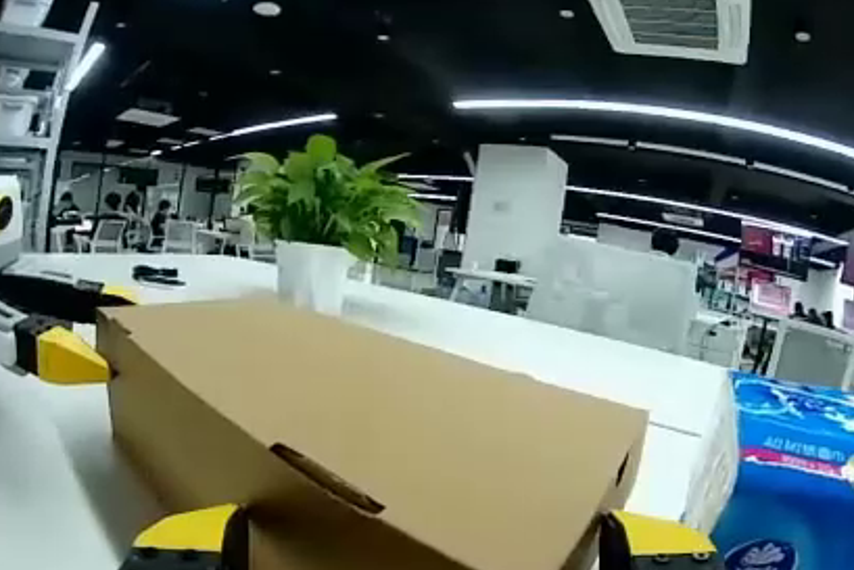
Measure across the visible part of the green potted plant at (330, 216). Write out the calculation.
Physical size: about 27.0 cm
Endpoints: (275, 241), (403, 185)
Size in the image = sqrt((403 - 275)^2 + (241 - 185)^2) = 140 px
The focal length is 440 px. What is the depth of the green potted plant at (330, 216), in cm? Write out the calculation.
Depth = focal length * physical size / size in the image = 440 * 27.0 / 140 = 84.9 cm
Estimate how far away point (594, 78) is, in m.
3.022
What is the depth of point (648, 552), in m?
0.077
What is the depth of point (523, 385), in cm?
19.1
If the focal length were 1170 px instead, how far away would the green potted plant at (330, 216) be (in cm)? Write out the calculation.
Depth = focal length * physical size / size in the image = 1170 * 27.0 / 140 = 225.6 cm
